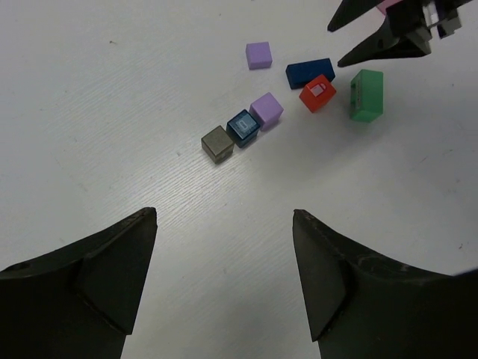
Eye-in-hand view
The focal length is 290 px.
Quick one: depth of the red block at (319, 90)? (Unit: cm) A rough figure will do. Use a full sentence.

From the viewpoint of this photo, the red block at (319, 90) is 36 centimetres away.

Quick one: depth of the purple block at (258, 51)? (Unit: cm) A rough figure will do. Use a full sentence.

From the viewpoint of this photo, the purple block at (258, 51) is 39 centimetres away.

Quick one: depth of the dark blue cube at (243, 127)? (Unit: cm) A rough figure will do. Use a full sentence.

From the viewpoint of this photo, the dark blue cube at (243, 127) is 35 centimetres away.

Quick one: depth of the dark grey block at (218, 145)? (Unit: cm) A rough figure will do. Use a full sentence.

From the viewpoint of this photo, the dark grey block at (218, 145) is 34 centimetres away.

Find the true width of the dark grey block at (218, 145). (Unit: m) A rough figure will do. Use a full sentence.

The breadth of the dark grey block at (218, 145) is about 0.03 metres.

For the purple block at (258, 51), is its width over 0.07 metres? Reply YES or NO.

NO

